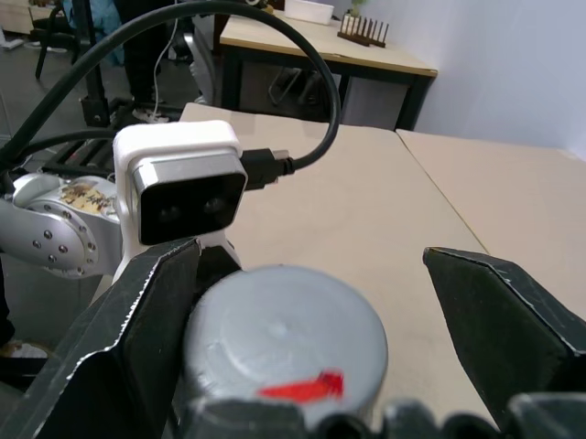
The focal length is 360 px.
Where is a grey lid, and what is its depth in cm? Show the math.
Location: (276, 325)
Edges: (191, 317), (385, 366)
Size in pixels = √((385 - 191)² + (366 - 317)²) = 200 px
True size ≈ 4.4 cm
Distance from the camera = focal length · true size / size in pixels = 360 · 4.4 / 200 = 7.9 cm
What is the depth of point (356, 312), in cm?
8.7
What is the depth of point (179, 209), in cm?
13.1
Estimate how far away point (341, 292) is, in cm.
9.2
